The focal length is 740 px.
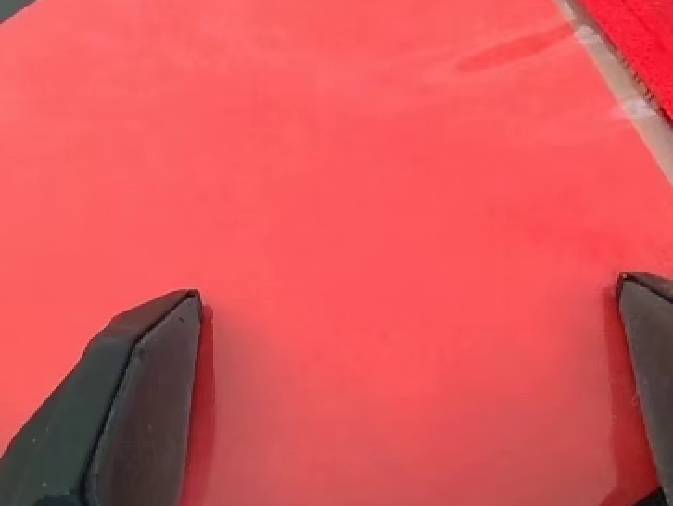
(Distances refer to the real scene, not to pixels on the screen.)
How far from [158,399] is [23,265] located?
51mm

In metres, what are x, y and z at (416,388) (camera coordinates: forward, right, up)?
(0.122, 0.013, -0.023)

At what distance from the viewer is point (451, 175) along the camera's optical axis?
0.140 metres

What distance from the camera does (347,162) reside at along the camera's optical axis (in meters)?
0.143

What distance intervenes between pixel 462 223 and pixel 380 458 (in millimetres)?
46

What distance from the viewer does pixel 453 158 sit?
0.141m

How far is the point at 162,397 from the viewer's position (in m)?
0.104

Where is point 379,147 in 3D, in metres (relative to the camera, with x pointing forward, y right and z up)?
(0.144, 0.008, 0.020)

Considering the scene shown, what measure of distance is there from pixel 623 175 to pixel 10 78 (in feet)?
0.413

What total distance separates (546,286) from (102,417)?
3.07 inches

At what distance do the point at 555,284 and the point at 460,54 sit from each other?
0.054m

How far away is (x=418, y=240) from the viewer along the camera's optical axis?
0.134m

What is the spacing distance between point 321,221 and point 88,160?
49mm

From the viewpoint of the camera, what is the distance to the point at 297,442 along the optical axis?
120mm

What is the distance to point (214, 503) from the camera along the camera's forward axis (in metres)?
0.117

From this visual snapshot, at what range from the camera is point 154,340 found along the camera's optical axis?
0.340 ft

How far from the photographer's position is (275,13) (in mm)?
160

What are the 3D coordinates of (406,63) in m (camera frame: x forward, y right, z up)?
(0.152, 0.015, 0.039)
